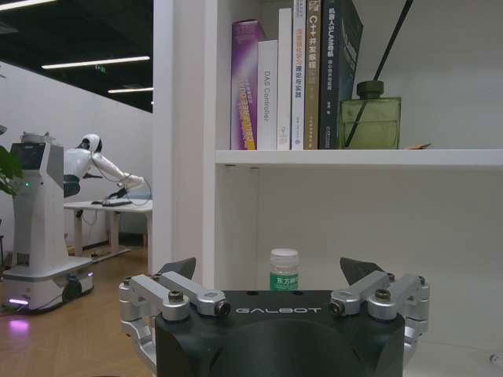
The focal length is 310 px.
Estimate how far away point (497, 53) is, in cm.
52.4
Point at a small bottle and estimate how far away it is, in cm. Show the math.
Pixel: (284, 279)
Edge pixels: (270, 269), (297, 269)
Size in pixels = 297 - 270 = 27 px
Actual size ~ 3.8 cm
Distance from the camera = focal length * actual size / size in pixels = 310 * 3.8 / 27 = 43.6 cm
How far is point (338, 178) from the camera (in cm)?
60.5
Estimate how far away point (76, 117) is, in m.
3.941
